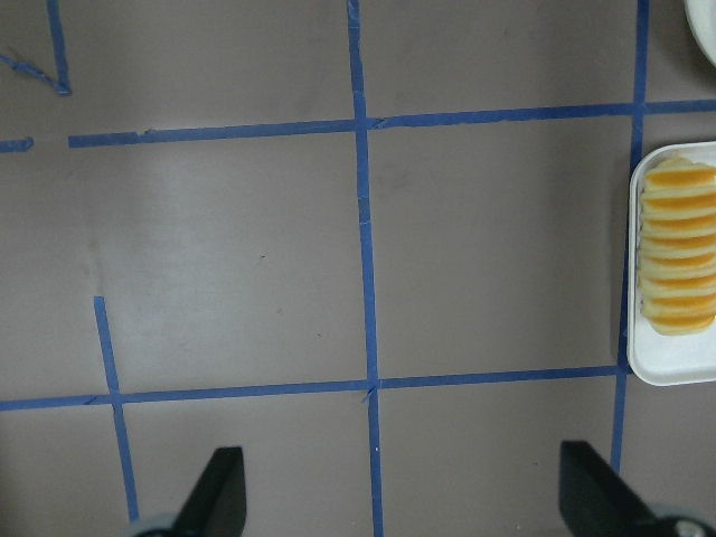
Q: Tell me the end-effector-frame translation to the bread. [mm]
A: Right 247mm / up 55mm / forward 273mm
